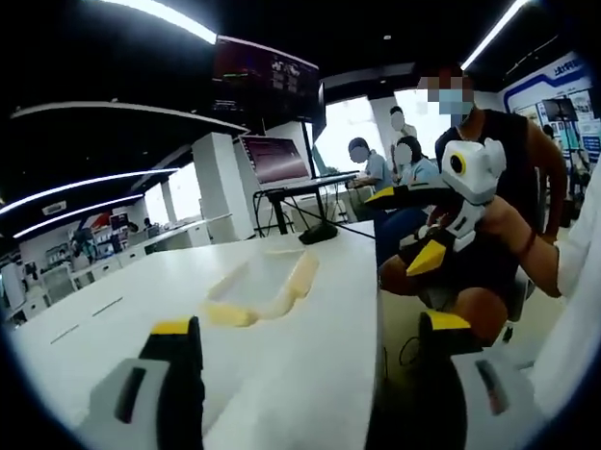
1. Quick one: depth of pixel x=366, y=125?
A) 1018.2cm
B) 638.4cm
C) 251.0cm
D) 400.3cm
D
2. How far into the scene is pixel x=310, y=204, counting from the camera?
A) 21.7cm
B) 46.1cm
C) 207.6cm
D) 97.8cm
C
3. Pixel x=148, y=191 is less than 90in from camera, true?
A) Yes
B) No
B
